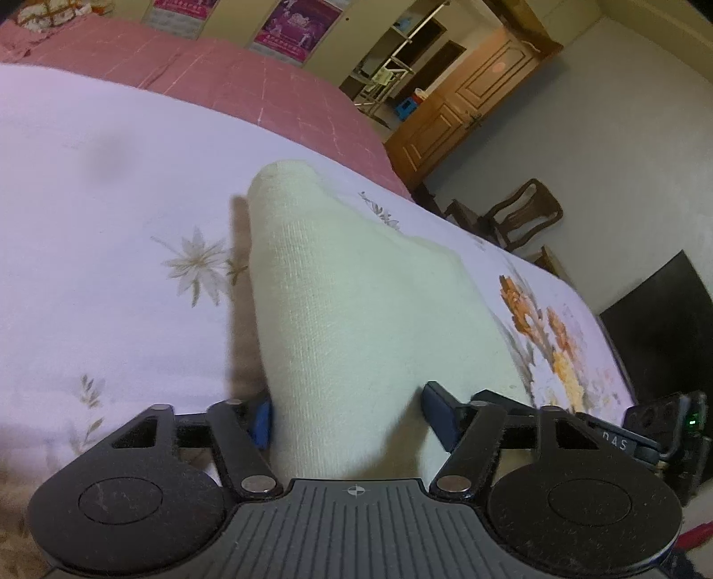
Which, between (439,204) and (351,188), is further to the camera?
(439,204)

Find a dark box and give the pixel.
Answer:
[660, 329]

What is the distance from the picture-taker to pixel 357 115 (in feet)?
4.78

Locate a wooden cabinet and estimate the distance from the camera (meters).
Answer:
(468, 106), 2.445 meters

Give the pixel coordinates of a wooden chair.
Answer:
[521, 213]

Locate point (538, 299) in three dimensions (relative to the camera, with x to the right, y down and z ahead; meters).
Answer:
(0.314, -0.021, 0.524)

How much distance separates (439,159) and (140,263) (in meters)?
2.92

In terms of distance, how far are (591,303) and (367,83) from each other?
93.90 inches

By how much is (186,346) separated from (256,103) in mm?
1030

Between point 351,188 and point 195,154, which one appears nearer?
point 195,154

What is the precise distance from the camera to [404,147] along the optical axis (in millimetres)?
3047

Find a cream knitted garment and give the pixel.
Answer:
(356, 312)

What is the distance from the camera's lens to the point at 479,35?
3.87 meters

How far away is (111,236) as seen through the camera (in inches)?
4.83

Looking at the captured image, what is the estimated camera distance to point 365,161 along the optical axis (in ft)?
3.66

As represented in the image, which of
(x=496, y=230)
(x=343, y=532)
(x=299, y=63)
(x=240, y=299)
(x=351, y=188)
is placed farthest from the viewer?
(x=496, y=230)

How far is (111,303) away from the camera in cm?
11.1

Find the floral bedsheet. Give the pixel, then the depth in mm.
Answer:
(111, 249), 120 mm

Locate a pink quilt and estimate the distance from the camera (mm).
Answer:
(223, 75), 881 mm

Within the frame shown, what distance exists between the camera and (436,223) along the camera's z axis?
1.272 feet

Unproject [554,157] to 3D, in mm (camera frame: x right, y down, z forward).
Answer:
(1508, -1174, 2048)

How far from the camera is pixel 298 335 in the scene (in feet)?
0.42

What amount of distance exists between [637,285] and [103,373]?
2.38 metres
